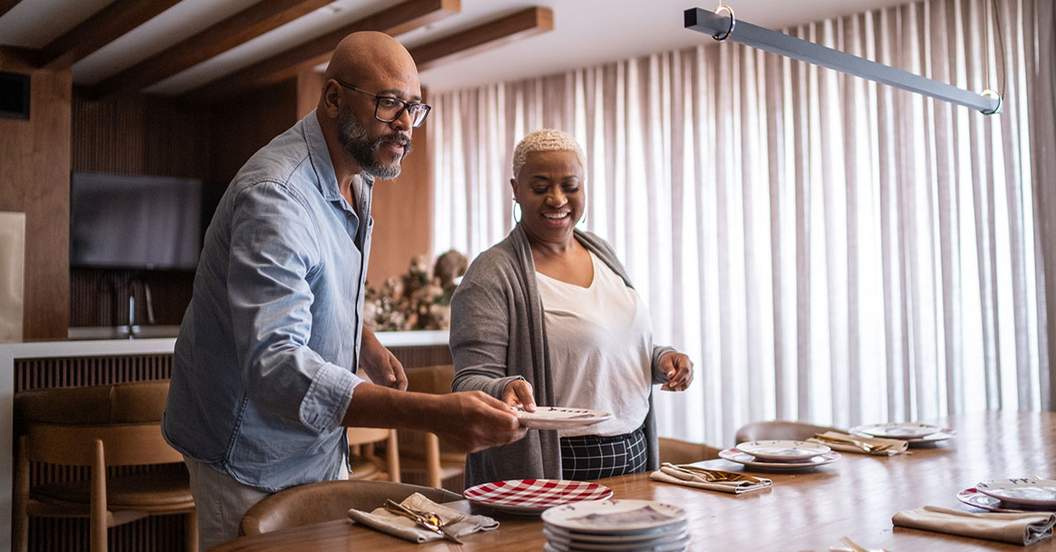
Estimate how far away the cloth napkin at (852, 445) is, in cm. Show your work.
Edges: (810, 437), (907, 450)
Real size ≈ 23.6 cm
Size in pixels = sqrt((907 - 810)^2 + (450 - 437)^2) = 98 px
Focal length ≈ 880 px
Depth = focal length * real size / size in pixels = 880 * 23.6 / 98 = 211.9 cm
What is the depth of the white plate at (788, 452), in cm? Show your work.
Edges: (736, 449), (831, 449)
Real size ≈ 20.9 cm
Size in pixels = 831 - 736 = 95 px
Depth = focal length * real size / size in pixels = 880 * 20.9 / 95 = 193.6 cm
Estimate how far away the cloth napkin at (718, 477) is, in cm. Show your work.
Edges: (655, 470), (767, 488)
Real size ≈ 22.1 cm
Size in pixels = sqrt((767 - 655)^2 + (488 - 470)^2) = 113 px
Depth = focal length * real size / size in pixels = 880 * 22.1 / 113 = 172.1 cm
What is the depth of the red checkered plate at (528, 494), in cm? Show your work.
Edges: (463, 496), (612, 496)
Real size ≈ 25.9 cm
Size in pixels = 612 - 463 = 149 px
Depth = focal length * real size / size in pixels = 880 * 25.9 / 149 = 153.0 cm
